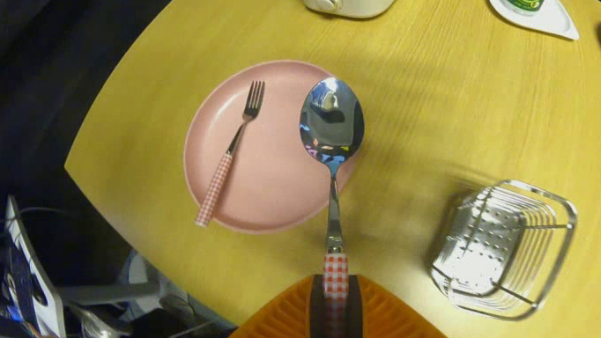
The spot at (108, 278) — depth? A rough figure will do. ~1.19 meters.
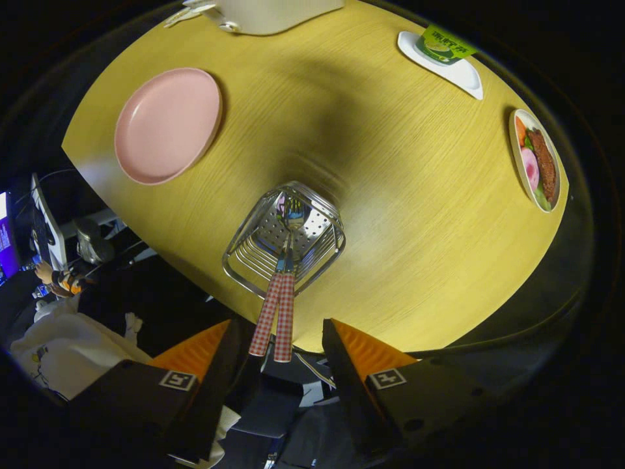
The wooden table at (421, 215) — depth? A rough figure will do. ~0.24 meters.
